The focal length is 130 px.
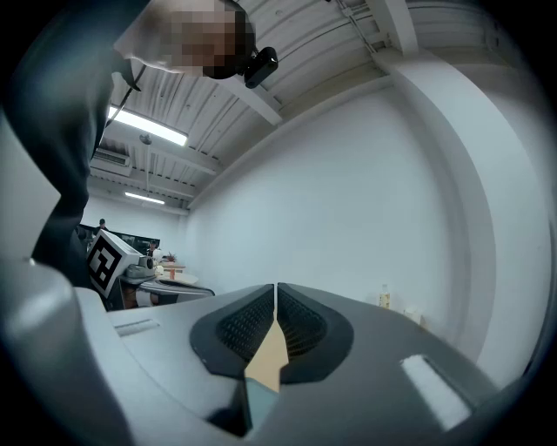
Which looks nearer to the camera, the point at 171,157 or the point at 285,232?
the point at 285,232

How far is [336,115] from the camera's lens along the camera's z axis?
3.535 feet

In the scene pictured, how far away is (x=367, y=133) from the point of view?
848mm

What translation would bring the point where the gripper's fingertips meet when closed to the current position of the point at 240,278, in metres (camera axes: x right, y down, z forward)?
(-0.456, 0.687, 1.442)

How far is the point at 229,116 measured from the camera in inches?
65.12

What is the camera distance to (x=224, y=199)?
7.613 feet

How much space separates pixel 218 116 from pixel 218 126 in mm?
210

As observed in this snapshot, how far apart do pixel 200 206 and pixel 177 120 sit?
229.7 cm

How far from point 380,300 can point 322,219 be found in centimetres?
68.4

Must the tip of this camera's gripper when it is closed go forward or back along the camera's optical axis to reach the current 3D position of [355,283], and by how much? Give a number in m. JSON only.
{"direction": "forward", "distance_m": 0.637}

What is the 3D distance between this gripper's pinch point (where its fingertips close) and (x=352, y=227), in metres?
0.911

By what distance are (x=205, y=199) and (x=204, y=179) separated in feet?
1.846

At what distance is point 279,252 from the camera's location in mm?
1228

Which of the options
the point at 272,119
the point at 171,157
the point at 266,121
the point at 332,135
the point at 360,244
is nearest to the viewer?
the point at 360,244

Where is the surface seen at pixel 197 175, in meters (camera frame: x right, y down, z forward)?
(-2.160, -1.218, 3.158)

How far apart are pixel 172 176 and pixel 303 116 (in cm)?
371.7

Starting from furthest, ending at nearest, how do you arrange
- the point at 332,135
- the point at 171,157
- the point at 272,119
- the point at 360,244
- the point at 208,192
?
the point at 208,192
the point at 171,157
the point at 272,119
the point at 332,135
the point at 360,244

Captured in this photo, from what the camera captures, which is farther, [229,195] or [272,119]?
[229,195]

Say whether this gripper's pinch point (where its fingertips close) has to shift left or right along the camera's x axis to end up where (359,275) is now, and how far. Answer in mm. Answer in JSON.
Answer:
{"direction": "right", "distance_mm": 547}

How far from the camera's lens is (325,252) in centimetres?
93.4

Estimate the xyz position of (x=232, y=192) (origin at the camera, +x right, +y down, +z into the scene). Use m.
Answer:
(-0.755, -0.463, 2.142)

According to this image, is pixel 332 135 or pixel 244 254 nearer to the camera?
pixel 332 135

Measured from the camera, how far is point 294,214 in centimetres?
120.4

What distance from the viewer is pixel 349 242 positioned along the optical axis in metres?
0.836

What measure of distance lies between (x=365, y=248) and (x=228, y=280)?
5.745 ft

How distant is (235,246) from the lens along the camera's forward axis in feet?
5.758

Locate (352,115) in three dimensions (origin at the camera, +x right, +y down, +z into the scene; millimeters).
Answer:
(730, -1009, 954)
